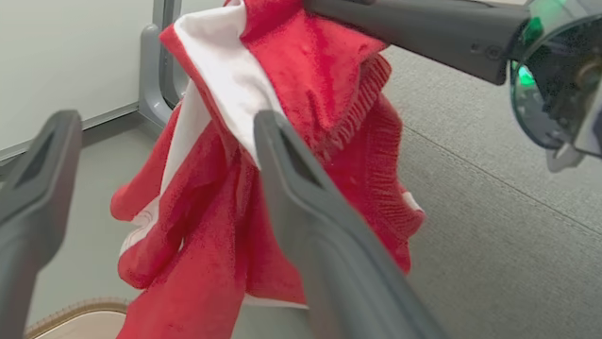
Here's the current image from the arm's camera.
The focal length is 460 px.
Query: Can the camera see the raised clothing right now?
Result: Yes
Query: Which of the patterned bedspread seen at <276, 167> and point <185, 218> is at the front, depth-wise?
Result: Patterned bedspread not visible
